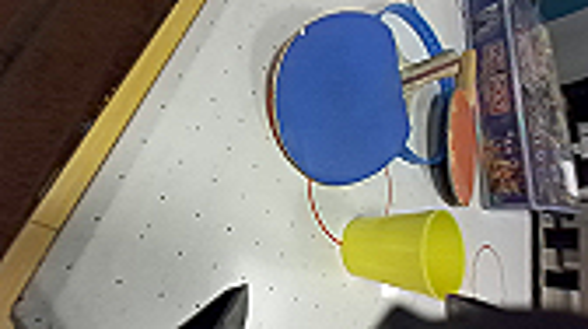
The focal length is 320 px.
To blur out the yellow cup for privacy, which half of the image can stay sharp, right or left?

Left

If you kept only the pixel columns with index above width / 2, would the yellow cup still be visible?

Yes

